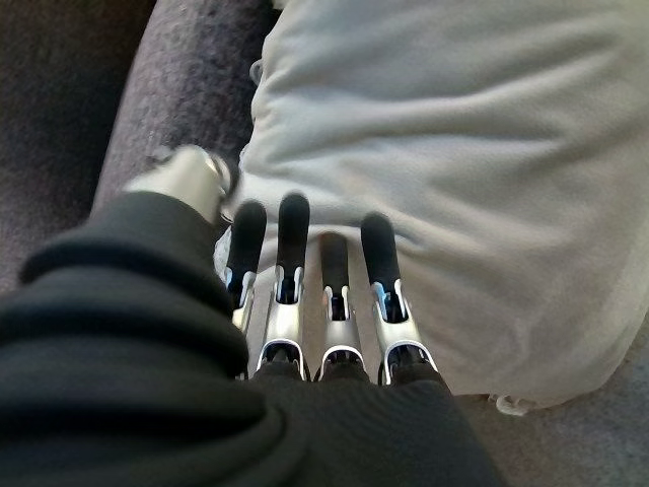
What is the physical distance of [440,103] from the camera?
0.137 meters

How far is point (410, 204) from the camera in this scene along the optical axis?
0.460 feet

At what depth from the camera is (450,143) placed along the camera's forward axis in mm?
138

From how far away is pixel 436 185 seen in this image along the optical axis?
5.45 inches

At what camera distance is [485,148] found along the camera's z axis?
13.5cm

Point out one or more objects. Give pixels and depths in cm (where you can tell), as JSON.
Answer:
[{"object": "white cushion", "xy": [456, 172], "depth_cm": 13.7}, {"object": "dark grey sofa upholstery", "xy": [153, 91]}]
